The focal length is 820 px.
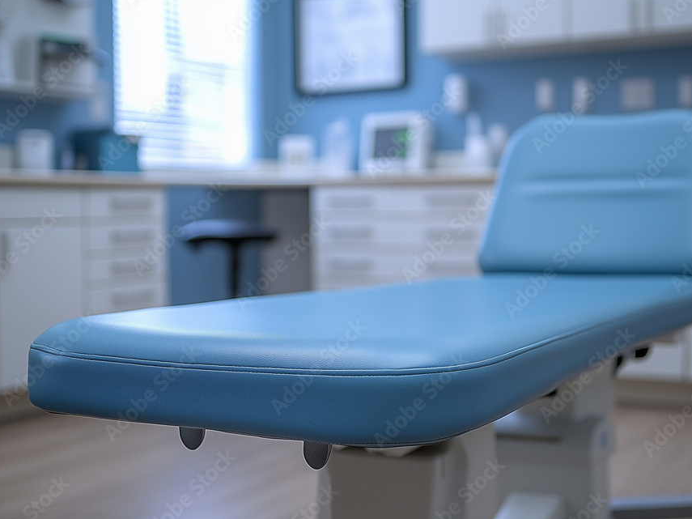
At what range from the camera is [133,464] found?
2332 mm

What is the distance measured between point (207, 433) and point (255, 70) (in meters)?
2.60

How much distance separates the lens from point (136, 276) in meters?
3.22

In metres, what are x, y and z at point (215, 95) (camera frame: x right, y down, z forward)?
(-0.71, -0.90, 4.50)

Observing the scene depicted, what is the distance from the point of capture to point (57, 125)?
11.7 ft

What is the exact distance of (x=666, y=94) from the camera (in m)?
3.73

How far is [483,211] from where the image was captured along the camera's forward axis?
11.0 feet

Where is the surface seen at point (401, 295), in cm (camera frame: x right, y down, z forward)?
(8, 5, 119)

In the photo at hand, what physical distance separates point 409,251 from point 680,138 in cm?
194

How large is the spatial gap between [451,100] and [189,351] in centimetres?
358

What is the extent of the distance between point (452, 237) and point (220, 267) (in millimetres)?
1536

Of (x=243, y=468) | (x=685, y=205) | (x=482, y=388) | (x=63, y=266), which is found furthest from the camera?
(x=63, y=266)

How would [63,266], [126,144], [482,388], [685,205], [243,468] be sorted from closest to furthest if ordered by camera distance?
[482,388], [685,205], [243,468], [63,266], [126,144]

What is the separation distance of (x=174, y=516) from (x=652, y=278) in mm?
1179

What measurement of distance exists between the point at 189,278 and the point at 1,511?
2362 mm

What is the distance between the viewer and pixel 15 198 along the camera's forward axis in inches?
109

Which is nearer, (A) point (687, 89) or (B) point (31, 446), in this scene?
(B) point (31, 446)

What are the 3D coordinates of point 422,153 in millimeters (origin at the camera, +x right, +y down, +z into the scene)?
(385, -537, 4160)

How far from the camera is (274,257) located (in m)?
4.60

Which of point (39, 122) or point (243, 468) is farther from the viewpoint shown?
point (39, 122)

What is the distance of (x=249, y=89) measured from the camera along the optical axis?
471 cm

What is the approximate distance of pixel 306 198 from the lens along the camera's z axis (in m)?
4.59

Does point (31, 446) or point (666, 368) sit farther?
point (666, 368)
